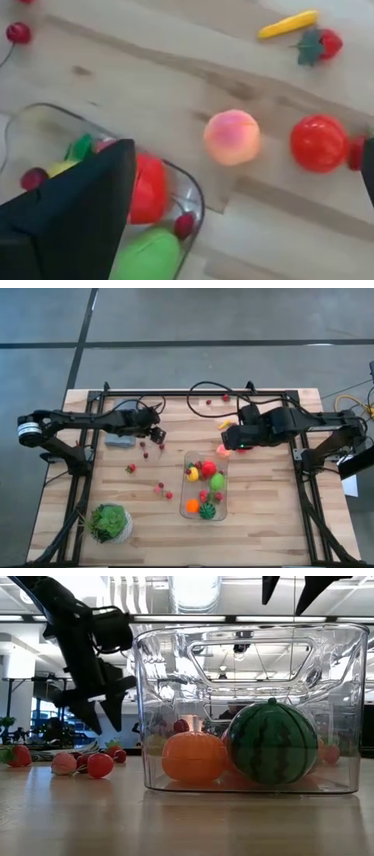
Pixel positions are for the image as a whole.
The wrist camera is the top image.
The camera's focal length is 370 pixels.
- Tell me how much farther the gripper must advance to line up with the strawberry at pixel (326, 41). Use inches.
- 10.2 inches.
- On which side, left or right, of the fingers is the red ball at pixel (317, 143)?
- Right.
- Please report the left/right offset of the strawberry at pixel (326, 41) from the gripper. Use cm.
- Right by 8.8 centimeters.
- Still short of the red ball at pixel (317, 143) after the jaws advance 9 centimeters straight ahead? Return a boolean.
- True
